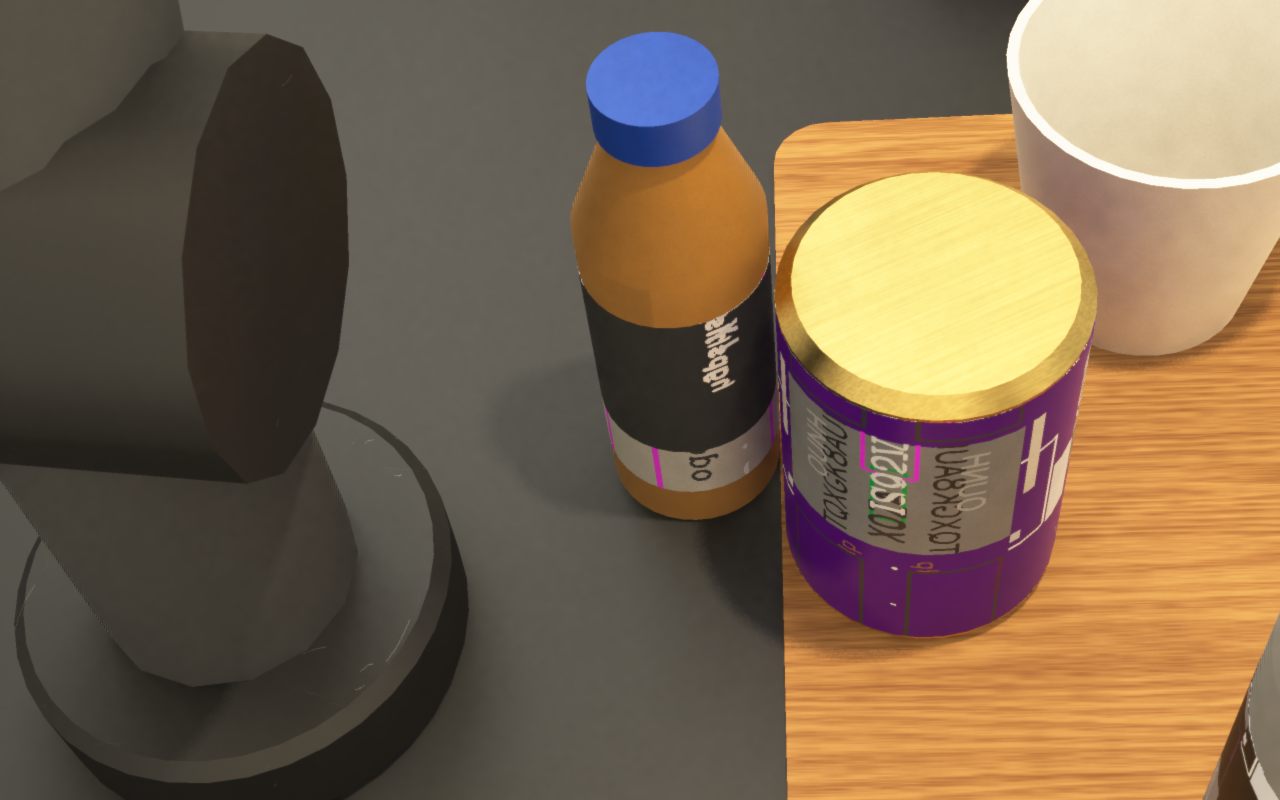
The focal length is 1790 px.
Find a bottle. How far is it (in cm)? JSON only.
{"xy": [676, 282], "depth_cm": 42.3}
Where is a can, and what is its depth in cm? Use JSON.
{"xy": [929, 397], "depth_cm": 39.3}
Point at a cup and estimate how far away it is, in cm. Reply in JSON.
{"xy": [1159, 122], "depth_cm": 53.8}
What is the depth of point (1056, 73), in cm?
51.4
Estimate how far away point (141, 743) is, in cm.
44.6
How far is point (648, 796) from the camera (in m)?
0.46
